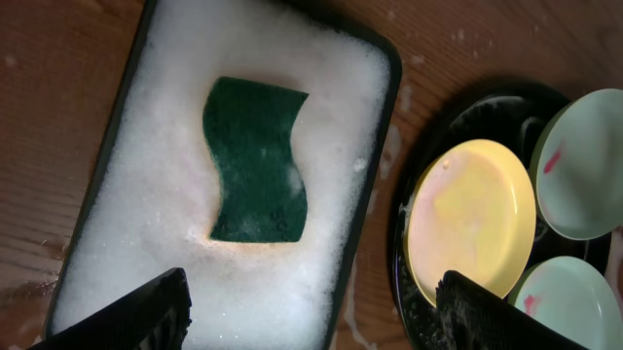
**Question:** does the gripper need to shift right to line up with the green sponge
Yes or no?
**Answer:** no

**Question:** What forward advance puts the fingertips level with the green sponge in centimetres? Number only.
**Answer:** 13.4

